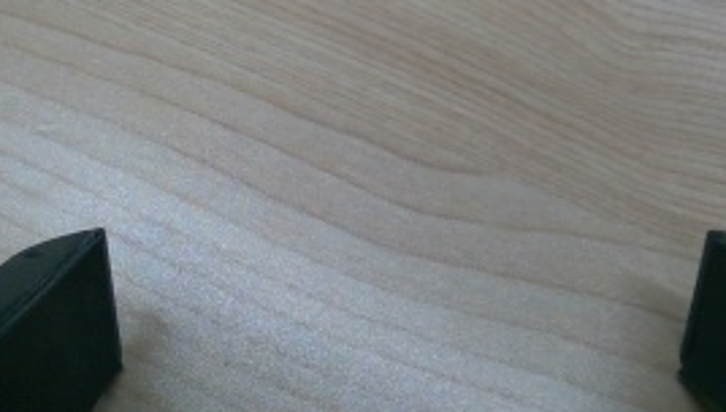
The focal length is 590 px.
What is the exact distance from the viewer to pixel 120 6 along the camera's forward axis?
0.13 metres

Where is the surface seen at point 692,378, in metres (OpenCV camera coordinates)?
(0.053, 0.028, 0.096)

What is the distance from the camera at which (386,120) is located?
0.390 ft

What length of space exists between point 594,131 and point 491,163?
23mm

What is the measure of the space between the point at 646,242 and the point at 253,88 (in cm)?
8.2

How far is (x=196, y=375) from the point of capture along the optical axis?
0.10 m

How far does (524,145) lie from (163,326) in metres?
0.08

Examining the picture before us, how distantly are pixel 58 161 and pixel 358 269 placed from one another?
0.06 m

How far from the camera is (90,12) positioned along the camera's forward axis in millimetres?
130

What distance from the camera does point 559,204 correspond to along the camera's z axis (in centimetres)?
11.2

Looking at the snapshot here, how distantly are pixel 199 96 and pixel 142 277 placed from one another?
0.130 ft

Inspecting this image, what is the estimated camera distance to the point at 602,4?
132 millimetres

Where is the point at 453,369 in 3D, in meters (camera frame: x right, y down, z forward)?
(0.015, 0.027, 0.099)

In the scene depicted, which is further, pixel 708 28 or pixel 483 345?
pixel 708 28

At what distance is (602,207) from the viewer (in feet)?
0.37

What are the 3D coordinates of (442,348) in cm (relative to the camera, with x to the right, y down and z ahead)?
(1.3, 2.4, 10.0)

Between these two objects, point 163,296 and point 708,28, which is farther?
point 708,28

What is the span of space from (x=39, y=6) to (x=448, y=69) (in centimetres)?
9.2

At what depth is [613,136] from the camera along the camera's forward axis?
118 mm

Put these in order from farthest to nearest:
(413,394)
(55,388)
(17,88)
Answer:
(17,88) → (413,394) → (55,388)

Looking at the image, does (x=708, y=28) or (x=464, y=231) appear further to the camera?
(x=708, y=28)

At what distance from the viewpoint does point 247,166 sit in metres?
0.11

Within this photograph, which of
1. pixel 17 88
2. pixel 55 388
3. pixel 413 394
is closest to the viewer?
pixel 55 388
